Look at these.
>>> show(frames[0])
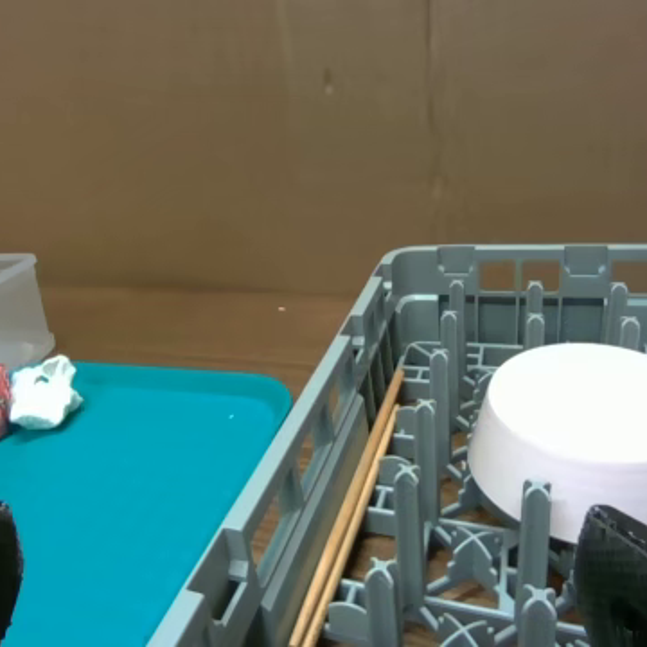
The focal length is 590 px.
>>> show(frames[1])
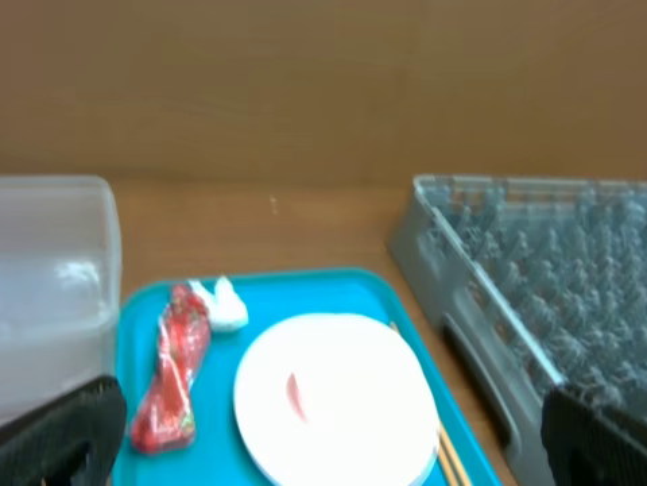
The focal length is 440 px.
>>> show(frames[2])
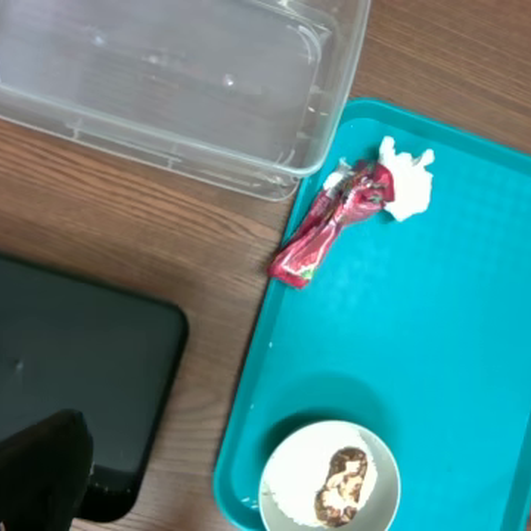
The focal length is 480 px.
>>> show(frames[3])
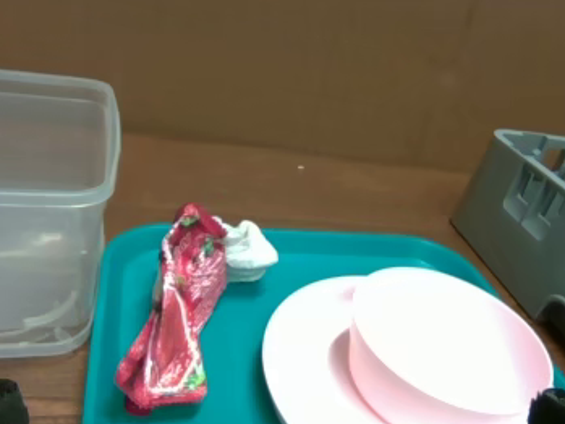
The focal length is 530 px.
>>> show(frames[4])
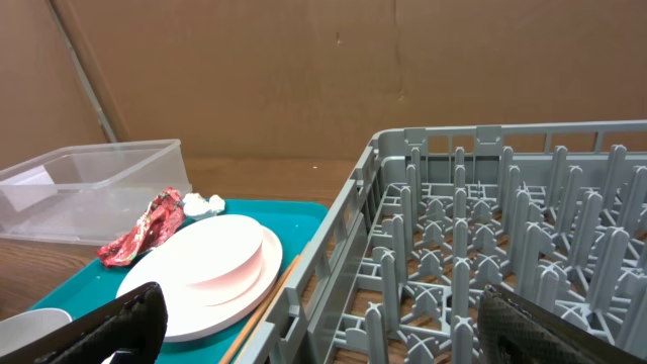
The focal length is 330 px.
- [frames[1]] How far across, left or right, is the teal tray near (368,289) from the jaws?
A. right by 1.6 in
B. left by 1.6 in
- A
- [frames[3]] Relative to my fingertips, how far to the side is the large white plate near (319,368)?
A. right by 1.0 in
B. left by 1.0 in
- A
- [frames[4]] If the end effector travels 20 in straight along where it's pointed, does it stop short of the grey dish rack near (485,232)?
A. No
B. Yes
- A
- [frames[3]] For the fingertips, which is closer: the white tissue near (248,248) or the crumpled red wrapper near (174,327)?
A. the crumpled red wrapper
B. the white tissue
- A
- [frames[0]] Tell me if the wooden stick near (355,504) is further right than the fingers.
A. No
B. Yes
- B
